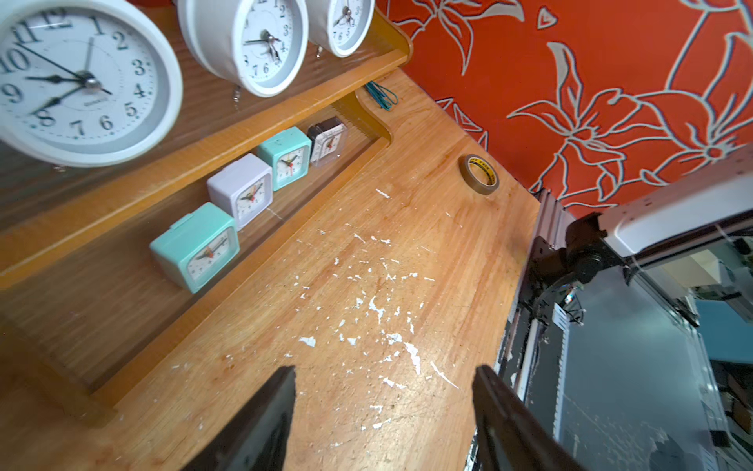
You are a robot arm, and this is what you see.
Depth-wise, along the approach, the teal clock at (x=197, y=246) lies in front of the fingers by 13.4 centimetres.
Compared with the jaws, the teal clock at (x=197, y=246) is off to the left.
